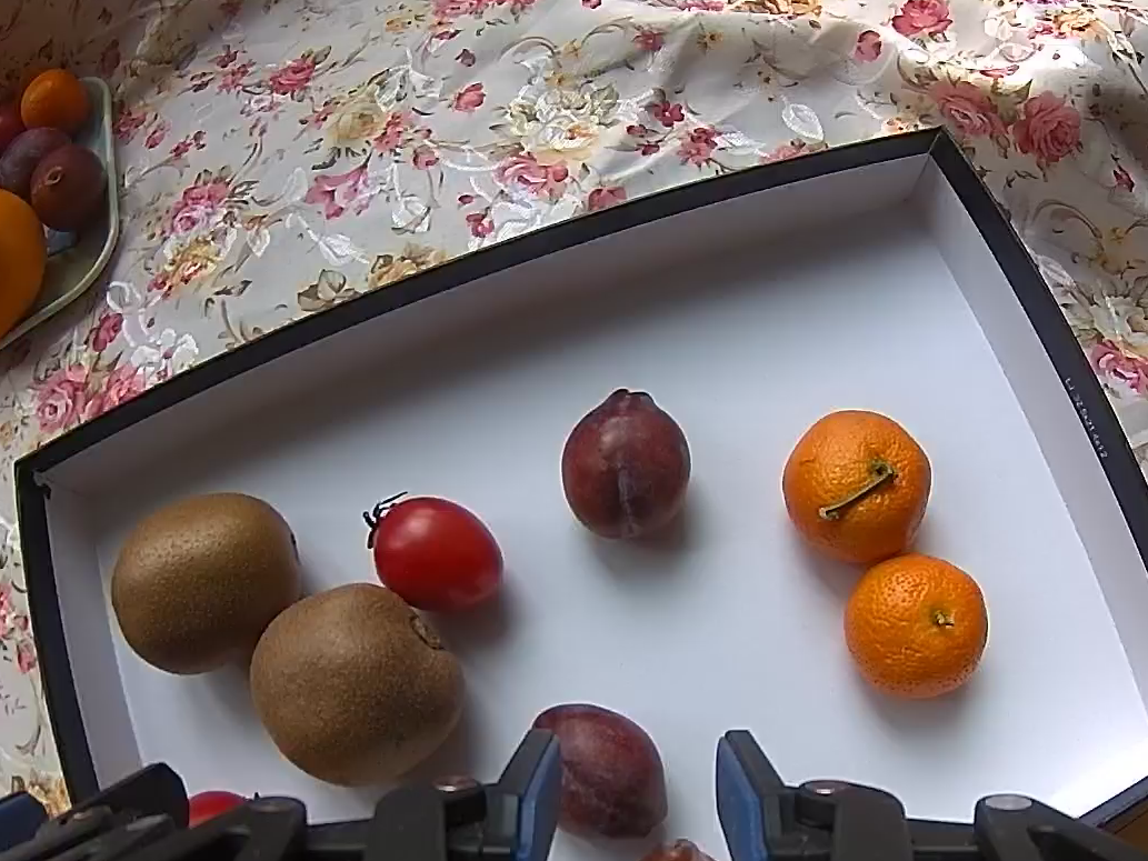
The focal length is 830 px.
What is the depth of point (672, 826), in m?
0.224
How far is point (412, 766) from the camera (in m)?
0.207
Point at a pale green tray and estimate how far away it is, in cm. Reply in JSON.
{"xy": [99, 253], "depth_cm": 26.9}
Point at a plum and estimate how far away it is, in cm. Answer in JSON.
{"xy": [605, 768], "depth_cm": 20.2}
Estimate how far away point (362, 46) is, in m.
0.293
